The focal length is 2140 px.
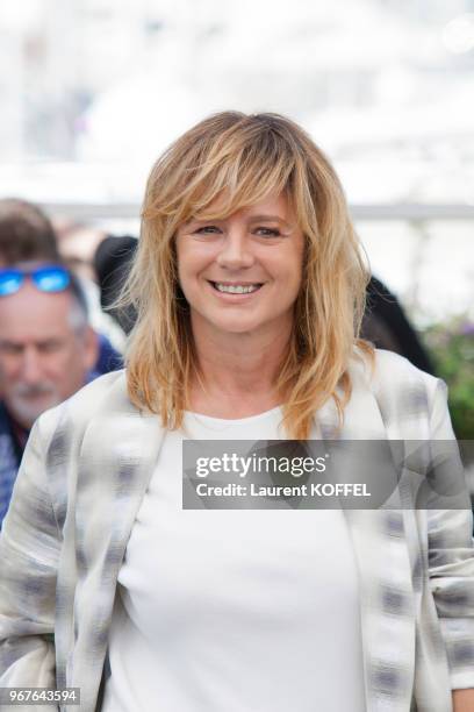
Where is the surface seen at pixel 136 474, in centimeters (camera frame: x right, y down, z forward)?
(-15, 17, 313)

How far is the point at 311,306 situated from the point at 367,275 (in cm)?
28

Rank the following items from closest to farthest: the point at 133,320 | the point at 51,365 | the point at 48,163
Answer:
the point at 133,320 < the point at 51,365 < the point at 48,163

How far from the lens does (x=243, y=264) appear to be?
3.07 metres

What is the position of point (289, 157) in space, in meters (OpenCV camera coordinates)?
(0.08, -0.29, 3.12)

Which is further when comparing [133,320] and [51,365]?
[51,365]

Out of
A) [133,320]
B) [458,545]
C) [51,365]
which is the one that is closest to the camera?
[458,545]

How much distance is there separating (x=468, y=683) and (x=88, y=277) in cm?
452

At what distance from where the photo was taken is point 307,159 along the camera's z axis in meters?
3.16

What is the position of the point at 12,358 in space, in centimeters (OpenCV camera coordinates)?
(-61, 1, 578)

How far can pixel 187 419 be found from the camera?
3240mm

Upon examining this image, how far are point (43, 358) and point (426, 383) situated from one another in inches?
107

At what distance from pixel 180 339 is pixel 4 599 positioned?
50cm

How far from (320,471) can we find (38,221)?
11.5ft

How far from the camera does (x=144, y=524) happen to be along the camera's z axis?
309cm

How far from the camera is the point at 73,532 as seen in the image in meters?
3.20

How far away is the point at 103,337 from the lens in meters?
6.28

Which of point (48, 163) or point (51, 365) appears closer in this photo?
point (51, 365)

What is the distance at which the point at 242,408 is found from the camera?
3232mm

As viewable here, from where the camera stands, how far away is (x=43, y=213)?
6.71 metres

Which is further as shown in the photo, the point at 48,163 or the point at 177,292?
the point at 48,163

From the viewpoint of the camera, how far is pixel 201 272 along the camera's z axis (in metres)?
3.16

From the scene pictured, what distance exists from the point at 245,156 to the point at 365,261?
20.7 inches
